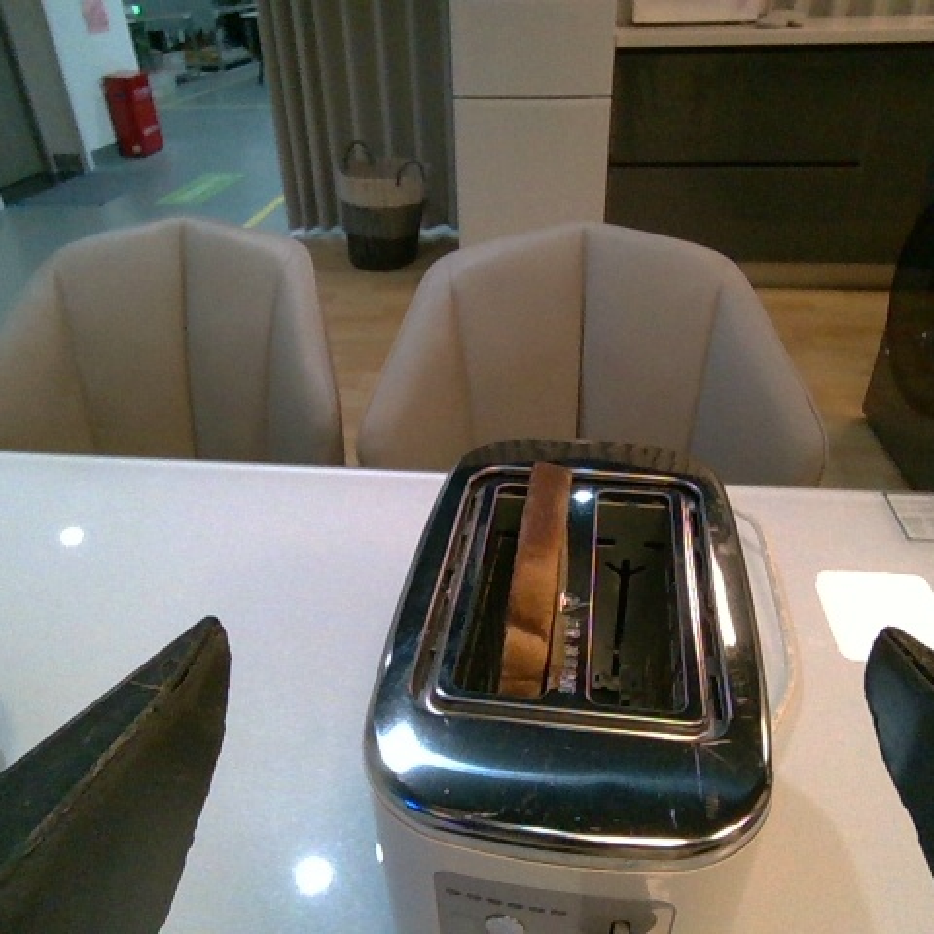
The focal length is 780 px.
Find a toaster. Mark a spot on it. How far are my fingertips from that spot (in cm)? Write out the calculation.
Where the fingertips would meet: pixel (542, 650), depth ~ 10.0 cm
Toaster: pixel (571, 763), depth ~ 26.7 cm
Ahead = object depth - fingertip depth = 26.7 - 10.0 = 16.7 cm
Right of the fingertips ~ 2.3 cm
Down from the fingertips ~ 7.7 cm
Distance = sqrt(ahead**2 + right**2 + down**2) = sqrt(16.7**2 + 2.3**2 + 7.7**2) = 18.5 cm
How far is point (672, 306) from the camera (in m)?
0.872
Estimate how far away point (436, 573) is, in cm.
36.0
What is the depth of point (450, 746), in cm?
27.5
